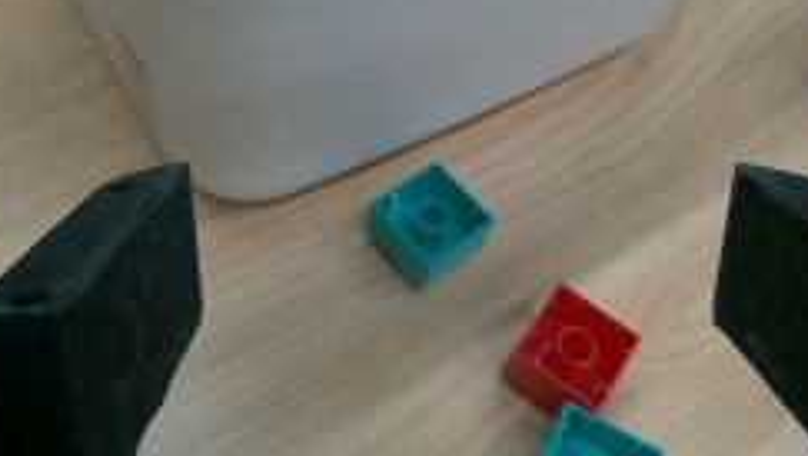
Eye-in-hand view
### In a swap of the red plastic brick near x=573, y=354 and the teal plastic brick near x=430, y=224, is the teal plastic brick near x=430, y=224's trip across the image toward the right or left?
Right

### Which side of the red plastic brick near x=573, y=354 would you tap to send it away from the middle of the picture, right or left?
Left

